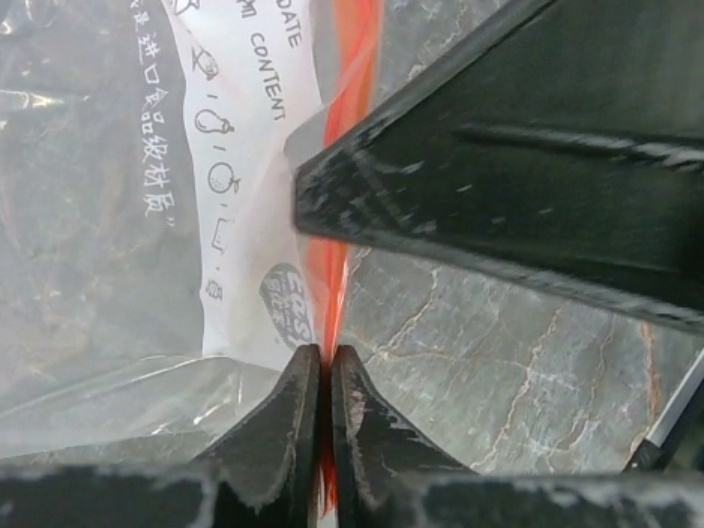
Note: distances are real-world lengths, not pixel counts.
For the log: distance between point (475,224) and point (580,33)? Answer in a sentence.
A straight line from point (475,224) to point (580,33) would be 0.032m long.
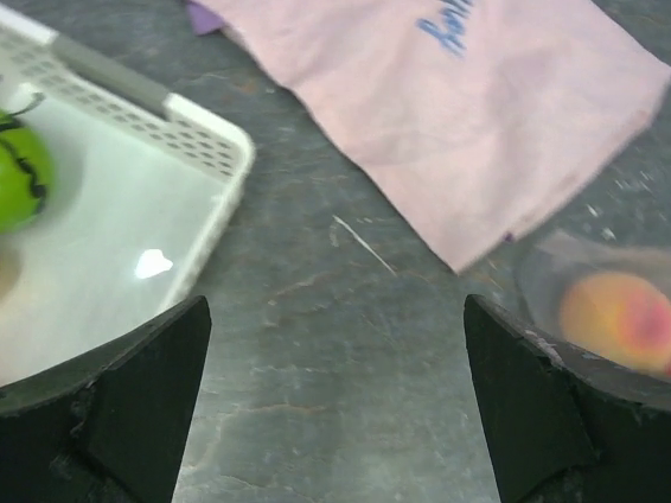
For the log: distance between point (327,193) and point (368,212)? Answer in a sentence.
A straight line from point (327,193) to point (368,212) would be 0.037m long.
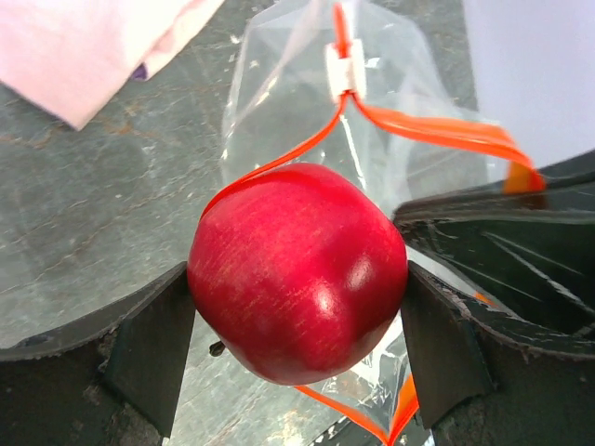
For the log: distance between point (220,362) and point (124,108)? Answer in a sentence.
A straight line from point (220,362) to point (124,108) would be 0.197m long.
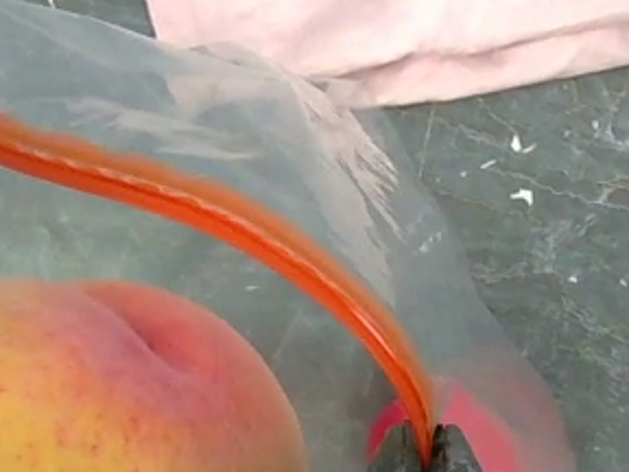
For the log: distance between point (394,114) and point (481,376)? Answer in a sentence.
A straight line from point (394,114) to point (481,376) would be 0.127m long.
